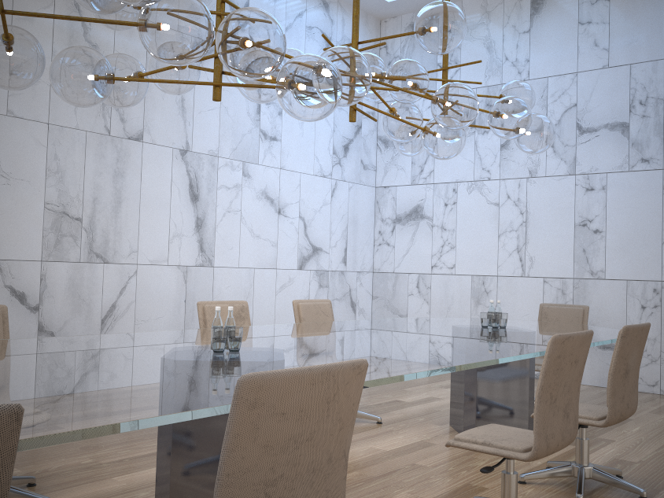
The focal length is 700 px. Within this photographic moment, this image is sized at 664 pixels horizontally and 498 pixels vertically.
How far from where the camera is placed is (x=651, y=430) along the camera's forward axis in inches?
226

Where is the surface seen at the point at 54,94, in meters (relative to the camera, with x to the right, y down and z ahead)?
(-2.54, -1.41, 6.47)

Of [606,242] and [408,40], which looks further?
[408,40]

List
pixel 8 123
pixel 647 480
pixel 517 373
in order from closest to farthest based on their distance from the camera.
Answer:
pixel 647 480 → pixel 517 373 → pixel 8 123

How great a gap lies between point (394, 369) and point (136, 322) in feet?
15.7

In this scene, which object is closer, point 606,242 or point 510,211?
point 606,242

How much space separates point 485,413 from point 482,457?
575 mm

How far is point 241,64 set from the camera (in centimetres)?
274

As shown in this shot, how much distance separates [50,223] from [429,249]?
503cm

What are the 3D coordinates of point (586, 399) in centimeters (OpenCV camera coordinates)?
(264, 156, 717)

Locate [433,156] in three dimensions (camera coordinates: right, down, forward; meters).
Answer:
(0.64, -0.59, 4.40)

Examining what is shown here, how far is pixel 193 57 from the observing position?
8.76 ft

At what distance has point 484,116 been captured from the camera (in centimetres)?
914

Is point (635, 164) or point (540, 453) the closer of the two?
point (540, 453)

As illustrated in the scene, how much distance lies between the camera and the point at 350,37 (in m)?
9.78

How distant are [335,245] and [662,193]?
13.6 ft

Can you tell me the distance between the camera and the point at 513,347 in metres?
4.01

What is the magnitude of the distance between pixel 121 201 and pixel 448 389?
3953 mm

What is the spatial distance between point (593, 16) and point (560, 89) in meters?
0.91

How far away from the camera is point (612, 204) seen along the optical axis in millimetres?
8016

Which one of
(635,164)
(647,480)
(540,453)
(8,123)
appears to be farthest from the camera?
(635,164)

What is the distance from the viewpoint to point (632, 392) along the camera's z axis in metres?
4.06

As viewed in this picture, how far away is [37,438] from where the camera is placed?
1634 mm
